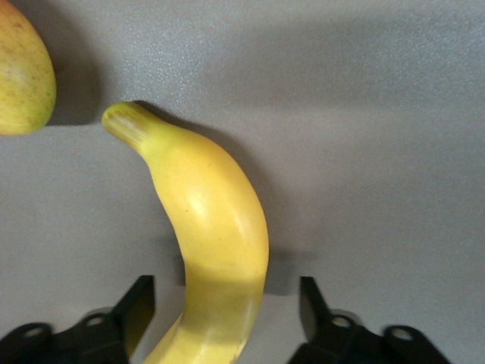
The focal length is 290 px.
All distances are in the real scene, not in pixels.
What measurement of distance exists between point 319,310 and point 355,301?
0.183ft

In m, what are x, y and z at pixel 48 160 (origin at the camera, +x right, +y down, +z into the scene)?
(-0.102, -0.013, 0.151)

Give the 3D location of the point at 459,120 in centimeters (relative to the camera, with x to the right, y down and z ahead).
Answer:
(9.2, -2.8, 12.5)

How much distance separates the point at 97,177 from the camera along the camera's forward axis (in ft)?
0.50

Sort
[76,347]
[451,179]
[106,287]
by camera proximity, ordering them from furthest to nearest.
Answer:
[106,287] > [451,179] > [76,347]

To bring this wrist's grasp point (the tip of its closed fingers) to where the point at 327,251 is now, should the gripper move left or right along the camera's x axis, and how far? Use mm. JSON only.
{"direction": "right", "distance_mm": 54}

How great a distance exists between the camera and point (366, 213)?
0.14 meters

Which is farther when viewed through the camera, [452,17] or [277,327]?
[277,327]

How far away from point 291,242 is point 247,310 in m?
0.04

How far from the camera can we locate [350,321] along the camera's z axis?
0.357 feet

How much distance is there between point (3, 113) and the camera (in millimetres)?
103

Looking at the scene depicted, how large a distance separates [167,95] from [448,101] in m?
0.12

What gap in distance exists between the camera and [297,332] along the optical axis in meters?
0.18

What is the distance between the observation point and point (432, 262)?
0.495 feet

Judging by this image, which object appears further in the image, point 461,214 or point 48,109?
point 461,214

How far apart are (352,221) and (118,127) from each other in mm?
118

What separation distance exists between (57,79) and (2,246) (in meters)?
0.11

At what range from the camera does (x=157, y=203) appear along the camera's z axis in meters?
0.15

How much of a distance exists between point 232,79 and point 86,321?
113 millimetres

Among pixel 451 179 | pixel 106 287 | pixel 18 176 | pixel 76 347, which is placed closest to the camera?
pixel 76 347

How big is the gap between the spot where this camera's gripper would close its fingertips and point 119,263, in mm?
65

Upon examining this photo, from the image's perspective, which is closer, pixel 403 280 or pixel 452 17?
pixel 452 17

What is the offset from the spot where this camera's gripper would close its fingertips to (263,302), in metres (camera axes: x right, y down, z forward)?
(0.021, 0.007, 0.007)

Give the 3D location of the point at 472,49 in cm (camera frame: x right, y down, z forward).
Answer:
(9.0, -5.4, 11.6)

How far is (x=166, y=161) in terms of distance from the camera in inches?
4.65

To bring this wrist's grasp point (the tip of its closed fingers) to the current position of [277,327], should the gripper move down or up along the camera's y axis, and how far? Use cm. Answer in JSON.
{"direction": "down", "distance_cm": 2.4}

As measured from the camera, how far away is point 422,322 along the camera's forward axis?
166 mm
